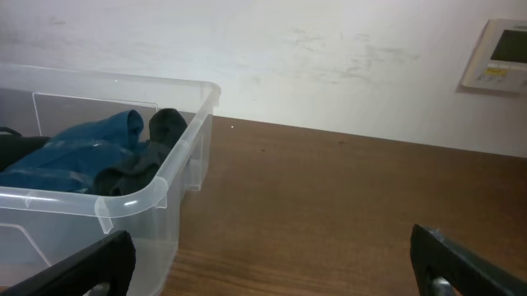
> What lateral offset separates the blue garment located at (61, 168) from the gripper's fingertips? [cm] Format: JSON Use signs: + is right.
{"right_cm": -22.8}
> Are my fingertips within 24 cm of the container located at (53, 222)? Format: JSON
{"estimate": true}
> does the gripper need to shift left to line up with the black garment located at (125, 178)
Format: JSON
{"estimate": true}
> By how much should the gripper move forward to bring its tips level with the black garment located at (125, 178)? [cm] Format: JSON
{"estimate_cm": 13.6}
